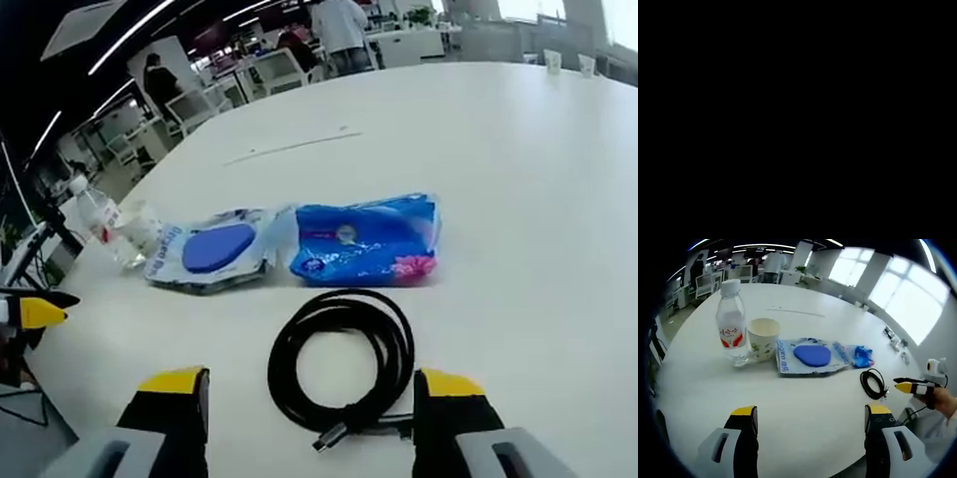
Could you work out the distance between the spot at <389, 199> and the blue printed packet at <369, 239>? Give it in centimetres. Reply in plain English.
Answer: The distance of the spot at <389, 199> from the blue printed packet at <369, 239> is about 6.1 cm.
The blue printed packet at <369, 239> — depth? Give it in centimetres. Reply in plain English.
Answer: The depth of the blue printed packet at <369, 239> is 25.6 cm.
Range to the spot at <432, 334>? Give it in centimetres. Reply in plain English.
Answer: The spot at <432, 334> sits 18.3 cm from the camera.
